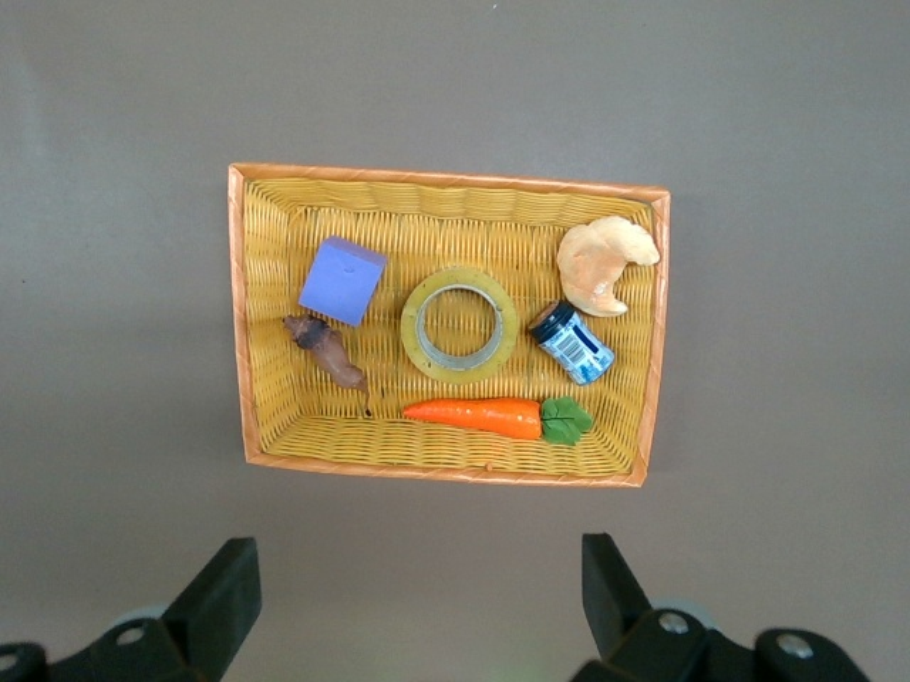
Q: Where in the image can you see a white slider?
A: I can't see the white slider here.
Q: Give a pixel on the tray, and its distance along the optical axis in m.
A: (441, 176), 0.480 m
